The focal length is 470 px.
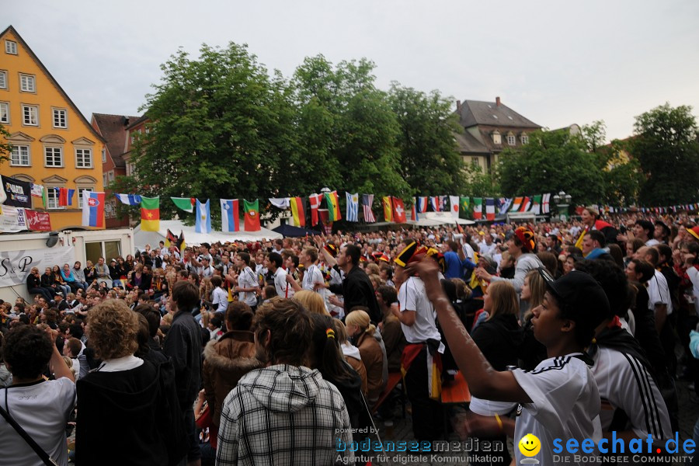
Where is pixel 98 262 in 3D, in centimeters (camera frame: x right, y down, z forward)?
(-1041, 124, 1944)

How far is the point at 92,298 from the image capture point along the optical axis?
13312mm

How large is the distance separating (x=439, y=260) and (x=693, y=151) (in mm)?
58105

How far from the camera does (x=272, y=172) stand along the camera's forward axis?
99.3 ft

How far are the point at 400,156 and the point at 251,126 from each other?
1248cm

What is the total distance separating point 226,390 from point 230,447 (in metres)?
1.45

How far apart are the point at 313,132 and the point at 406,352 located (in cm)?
2817

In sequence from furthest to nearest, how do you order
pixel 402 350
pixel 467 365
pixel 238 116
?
pixel 238 116
pixel 402 350
pixel 467 365

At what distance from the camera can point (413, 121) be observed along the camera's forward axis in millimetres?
41812

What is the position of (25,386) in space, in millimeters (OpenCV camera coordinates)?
(-1810, 856, 2619)

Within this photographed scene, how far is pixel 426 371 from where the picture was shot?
4551mm

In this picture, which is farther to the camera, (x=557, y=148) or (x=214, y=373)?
(x=557, y=148)

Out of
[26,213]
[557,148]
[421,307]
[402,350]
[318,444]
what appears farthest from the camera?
[557,148]

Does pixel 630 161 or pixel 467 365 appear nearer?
pixel 467 365

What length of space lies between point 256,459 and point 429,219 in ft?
116

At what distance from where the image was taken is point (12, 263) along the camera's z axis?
1600 cm

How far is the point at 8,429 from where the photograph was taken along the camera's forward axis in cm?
250

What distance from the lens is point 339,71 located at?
115ft

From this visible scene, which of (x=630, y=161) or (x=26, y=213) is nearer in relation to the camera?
(x=26, y=213)

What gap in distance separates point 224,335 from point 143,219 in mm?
17681

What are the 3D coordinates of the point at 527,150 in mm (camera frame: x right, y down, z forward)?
(17964, -8336, 47281)

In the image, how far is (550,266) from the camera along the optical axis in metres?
5.17

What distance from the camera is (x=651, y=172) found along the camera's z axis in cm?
5216
